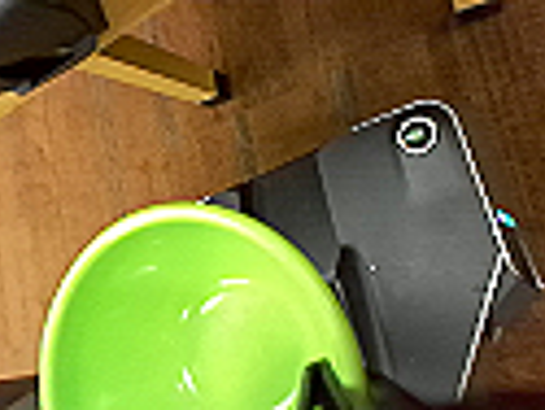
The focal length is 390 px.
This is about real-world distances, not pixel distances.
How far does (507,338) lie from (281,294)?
2.606ft

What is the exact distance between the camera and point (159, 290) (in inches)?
6.36

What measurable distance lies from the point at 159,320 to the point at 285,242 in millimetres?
65

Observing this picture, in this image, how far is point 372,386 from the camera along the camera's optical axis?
0.11 metres

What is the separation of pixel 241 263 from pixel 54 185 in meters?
1.79

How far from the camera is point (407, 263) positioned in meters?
0.57

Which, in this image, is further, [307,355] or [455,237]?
[455,237]

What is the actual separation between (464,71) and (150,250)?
825 mm

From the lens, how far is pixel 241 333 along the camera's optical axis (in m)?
0.16

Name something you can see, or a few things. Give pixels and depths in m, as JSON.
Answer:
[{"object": "bright green bowl", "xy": [198, 329], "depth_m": 0.168}]

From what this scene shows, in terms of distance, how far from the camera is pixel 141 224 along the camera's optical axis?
14.4 cm

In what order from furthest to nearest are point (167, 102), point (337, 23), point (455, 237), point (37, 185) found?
point (37, 185) > point (167, 102) > point (337, 23) > point (455, 237)

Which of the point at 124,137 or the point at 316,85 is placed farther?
the point at 124,137

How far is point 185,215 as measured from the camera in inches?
5.56

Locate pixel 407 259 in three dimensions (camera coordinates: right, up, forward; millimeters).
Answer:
(195, -79, 567)

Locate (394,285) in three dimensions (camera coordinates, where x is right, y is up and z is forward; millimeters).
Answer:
(179, -119, 575)

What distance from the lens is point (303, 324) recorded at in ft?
0.48

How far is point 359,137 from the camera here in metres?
0.62
